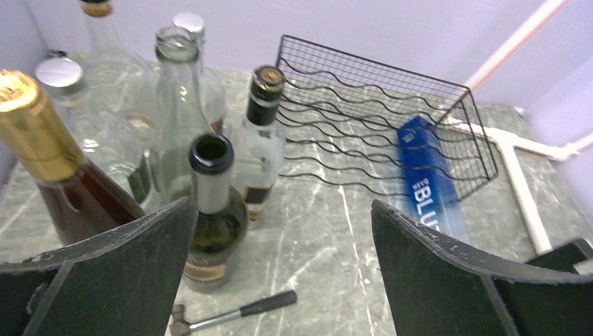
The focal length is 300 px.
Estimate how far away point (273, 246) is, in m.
0.469
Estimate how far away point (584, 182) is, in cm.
72.8
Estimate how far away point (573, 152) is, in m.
0.750
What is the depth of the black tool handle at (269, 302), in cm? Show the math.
Real span: about 7.9 cm
Opposite edges: (240, 312), (295, 295)
Span in pixels = sqrt((295 - 240)^2 + (312 - 295)^2) = 58 px
Depth = focal length * real span / span in pixels = 300 * 7.9 / 58 = 40.9 cm
